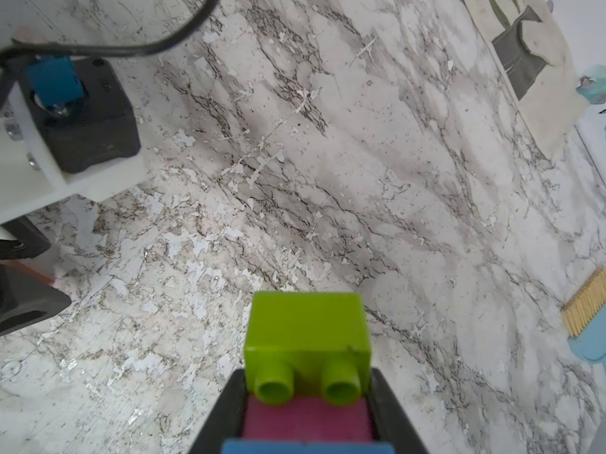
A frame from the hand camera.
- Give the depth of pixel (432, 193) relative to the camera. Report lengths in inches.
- It's about 13.7 in away.
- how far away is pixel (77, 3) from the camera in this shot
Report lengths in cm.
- I'd say 21.9 cm.
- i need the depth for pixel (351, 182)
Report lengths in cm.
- Looks like 30.9 cm.
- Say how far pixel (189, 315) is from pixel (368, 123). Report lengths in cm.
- Around 23.6 cm.
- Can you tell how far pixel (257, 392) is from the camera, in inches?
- The depth is 2.9 in.
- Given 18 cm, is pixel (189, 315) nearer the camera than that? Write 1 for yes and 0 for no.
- 0
